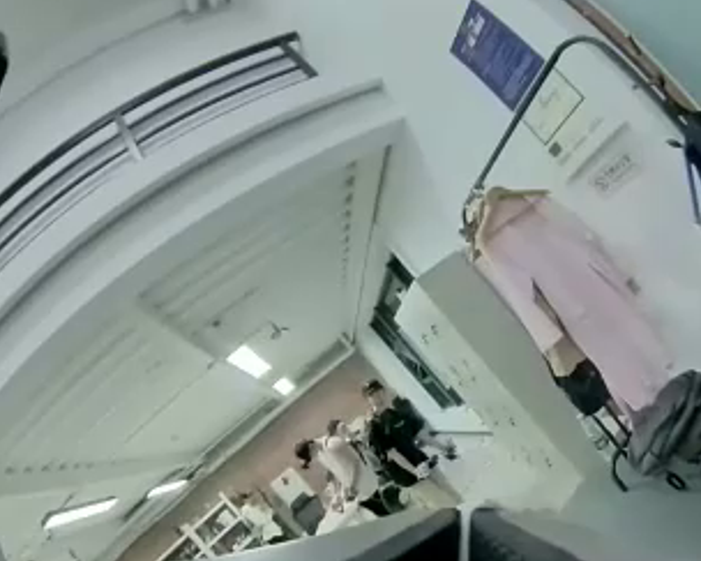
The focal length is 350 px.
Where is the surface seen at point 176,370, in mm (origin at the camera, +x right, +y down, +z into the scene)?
(-1754, 827, 3441)

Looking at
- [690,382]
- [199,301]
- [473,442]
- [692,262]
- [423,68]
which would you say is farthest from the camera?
[473,442]

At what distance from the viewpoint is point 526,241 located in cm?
122.1

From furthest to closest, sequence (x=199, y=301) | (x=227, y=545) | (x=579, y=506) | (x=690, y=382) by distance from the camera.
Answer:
(x=227, y=545) → (x=199, y=301) → (x=579, y=506) → (x=690, y=382)

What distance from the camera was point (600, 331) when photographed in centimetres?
106.1

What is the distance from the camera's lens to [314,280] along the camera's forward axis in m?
4.234

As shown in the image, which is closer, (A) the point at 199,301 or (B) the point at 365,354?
(A) the point at 199,301

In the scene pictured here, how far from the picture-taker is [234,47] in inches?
105.82

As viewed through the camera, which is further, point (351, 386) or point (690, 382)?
point (351, 386)

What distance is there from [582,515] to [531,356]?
1.100m

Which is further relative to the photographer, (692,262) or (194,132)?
(194,132)

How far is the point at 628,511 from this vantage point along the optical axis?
984 mm

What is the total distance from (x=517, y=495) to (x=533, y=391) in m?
1.068

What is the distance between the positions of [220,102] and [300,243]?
136.7cm

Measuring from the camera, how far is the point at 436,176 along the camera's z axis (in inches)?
87.45

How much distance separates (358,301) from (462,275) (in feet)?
10.253

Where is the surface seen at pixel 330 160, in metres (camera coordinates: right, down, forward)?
(-0.134, -0.718, 2.151)

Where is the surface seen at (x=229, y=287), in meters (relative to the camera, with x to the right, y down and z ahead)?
(-1.040, 0.046, 3.114)

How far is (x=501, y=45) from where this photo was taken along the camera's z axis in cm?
130.5

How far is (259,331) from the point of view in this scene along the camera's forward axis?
136.02 inches

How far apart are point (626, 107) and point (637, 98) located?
0.182 feet

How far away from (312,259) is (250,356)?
1.161 metres

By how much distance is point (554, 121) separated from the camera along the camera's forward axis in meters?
1.279
